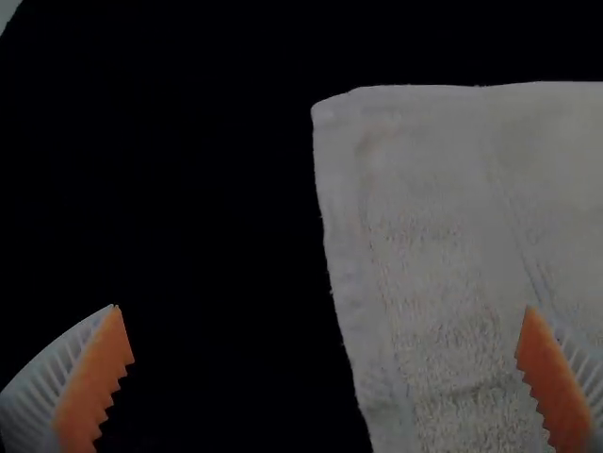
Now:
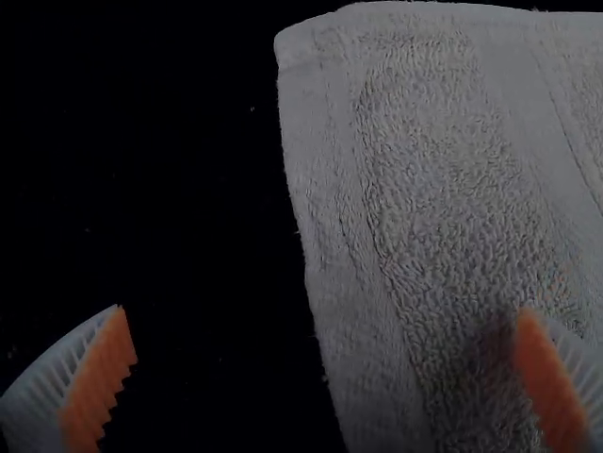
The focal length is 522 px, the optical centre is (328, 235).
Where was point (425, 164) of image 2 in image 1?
[396, 183]
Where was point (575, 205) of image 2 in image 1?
[489, 207]
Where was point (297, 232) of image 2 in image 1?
[320, 217]
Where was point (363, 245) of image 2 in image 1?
[358, 224]
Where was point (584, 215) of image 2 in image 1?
[495, 213]
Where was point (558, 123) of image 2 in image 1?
[483, 159]
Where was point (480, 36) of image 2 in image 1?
[437, 107]
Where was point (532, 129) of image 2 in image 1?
[465, 164]
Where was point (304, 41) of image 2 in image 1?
[329, 110]
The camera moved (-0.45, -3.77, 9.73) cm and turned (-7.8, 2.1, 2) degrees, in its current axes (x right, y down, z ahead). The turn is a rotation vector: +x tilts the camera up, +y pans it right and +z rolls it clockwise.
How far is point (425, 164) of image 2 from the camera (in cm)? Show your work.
Match in image 1: (396, 183)
Lens distortion: small
With the camera's turn undone = (396, 183) rotated by (7.8, -2.1, -2) degrees = (375, 108)
Shift in y = 108 - 164 = -56 px
Pixels from centre = 108 - 235 = -127 px
Depth = (focal length · move down - pixels from centre · move ahead) / shift = (522 · (-3.77) - (-127) · 9.73) / (-56) = (-1967.94 - (-1235.71)) / (-56) = -732.23 / (-56) = 13.1 cm
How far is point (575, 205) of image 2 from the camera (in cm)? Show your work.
Match in image 1: (489, 207)
Lens distortion: too large to triangulate
Depth ≈ 12.9 cm
